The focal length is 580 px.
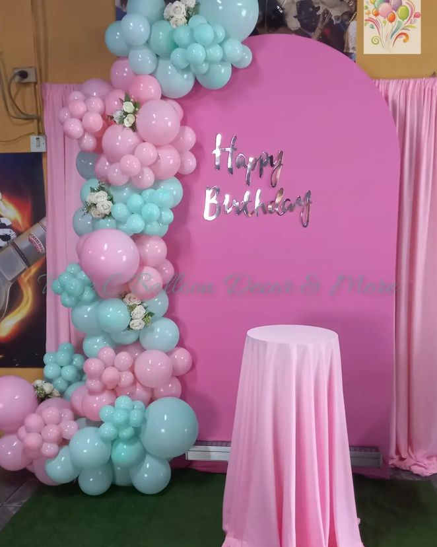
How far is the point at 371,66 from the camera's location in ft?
10.4

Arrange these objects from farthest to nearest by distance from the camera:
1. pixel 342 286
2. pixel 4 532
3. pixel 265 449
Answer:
pixel 342 286, pixel 4 532, pixel 265 449

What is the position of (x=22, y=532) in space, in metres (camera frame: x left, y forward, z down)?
(0.89, 2.60, 1.18)

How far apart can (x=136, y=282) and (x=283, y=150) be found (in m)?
1.03

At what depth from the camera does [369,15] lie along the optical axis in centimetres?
316

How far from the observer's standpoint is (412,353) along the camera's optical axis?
3.24m

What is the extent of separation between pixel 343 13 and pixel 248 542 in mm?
2696

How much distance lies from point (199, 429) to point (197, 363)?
15.0 inches

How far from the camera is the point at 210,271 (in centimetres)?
312

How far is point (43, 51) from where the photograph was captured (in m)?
3.36

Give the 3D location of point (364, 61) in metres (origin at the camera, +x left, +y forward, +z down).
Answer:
(-0.80, 3.18, -1.16)

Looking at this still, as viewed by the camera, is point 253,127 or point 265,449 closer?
point 265,449

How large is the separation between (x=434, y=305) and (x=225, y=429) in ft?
4.44

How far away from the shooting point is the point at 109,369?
9.12 ft

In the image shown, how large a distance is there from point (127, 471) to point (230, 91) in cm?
202

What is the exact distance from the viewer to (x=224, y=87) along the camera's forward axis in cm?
300

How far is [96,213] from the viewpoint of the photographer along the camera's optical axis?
9.19 ft

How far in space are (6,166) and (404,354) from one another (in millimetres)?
2585

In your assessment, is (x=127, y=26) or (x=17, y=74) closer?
(x=127, y=26)

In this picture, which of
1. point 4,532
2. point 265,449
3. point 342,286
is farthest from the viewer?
point 342,286

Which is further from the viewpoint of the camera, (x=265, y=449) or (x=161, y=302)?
(x=161, y=302)

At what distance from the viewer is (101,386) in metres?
2.82

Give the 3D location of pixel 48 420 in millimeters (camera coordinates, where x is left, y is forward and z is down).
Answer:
(829, 2793, 716)
